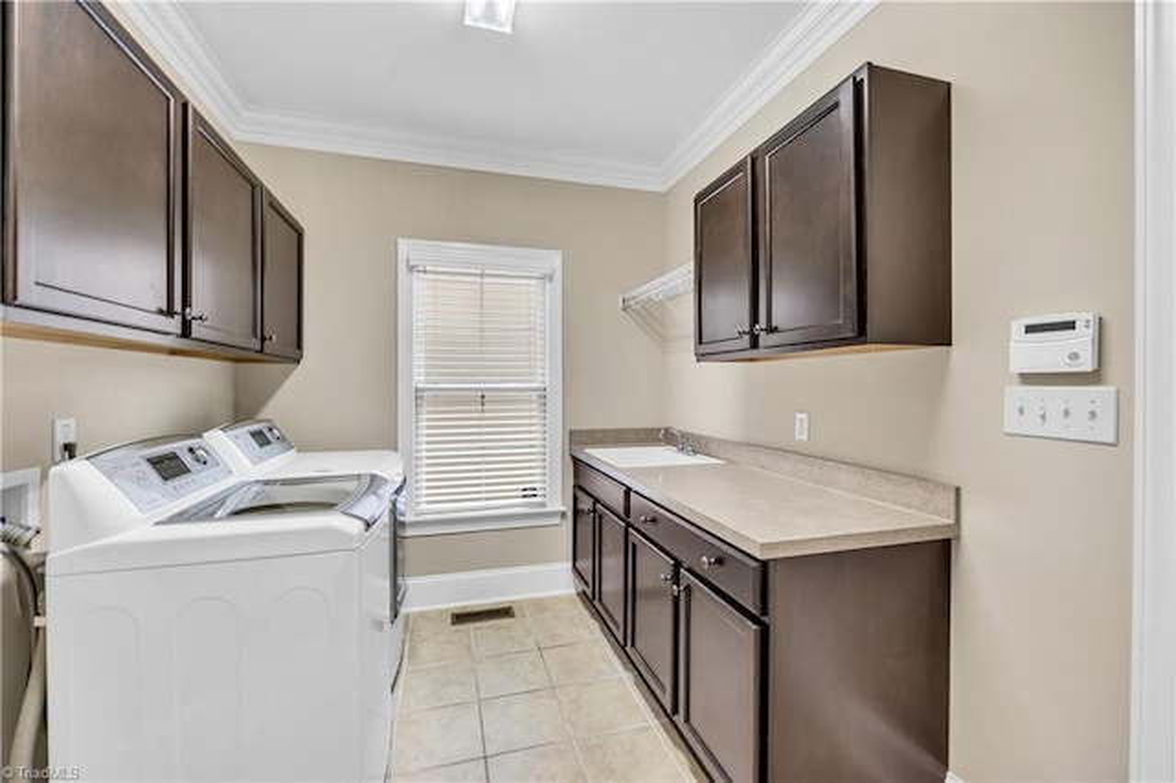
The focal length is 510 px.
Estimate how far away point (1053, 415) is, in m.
1.24
